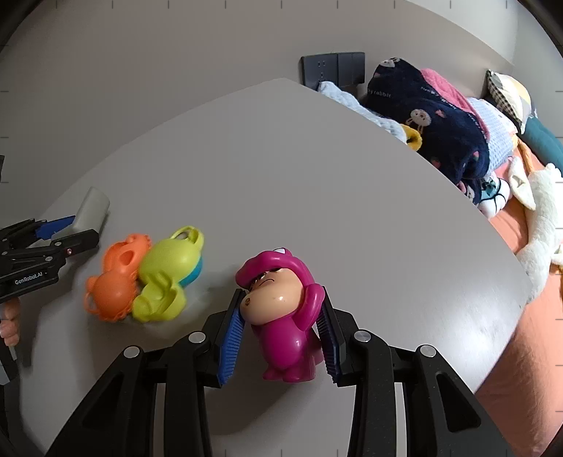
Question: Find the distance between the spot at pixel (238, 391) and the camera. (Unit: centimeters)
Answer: The camera is separated from the spot at pixel (238, 391) by 10.8 cm.

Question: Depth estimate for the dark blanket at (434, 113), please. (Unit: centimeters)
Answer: Judging by eye, the dark blanket at (434, 113) is 29.6 cm from the camera.

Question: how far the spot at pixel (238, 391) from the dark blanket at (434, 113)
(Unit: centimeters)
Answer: A straight line from the spot at pixel (238, 391) to the dark blanket at (434, 113) would be 47.2 cm long.

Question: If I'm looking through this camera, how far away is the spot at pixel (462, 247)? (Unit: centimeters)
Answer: Measured from the camera, the spot at pixel (462, 247) is 14.3 cm away.

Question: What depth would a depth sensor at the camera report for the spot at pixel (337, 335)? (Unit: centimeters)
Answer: Judging by eye, the spot at pixel (337, 335) is 7.4 cm from the camera.

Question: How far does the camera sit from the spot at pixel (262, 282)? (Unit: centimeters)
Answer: From the lens, the spot at pixel (262, 282) is about 9.6 cm away.

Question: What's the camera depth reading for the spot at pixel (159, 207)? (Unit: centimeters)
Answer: The range from the camera to the spot at pixel (159, 207) is 20.0 cm.

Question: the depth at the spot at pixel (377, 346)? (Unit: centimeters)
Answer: The photo places the spot at pixel (377, 346) at a depth of 6.6 cm.

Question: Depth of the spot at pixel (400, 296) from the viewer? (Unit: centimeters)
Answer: Relative to the camera, the spot at pixel (400, 296) sits at a depth of 13.1 cm.

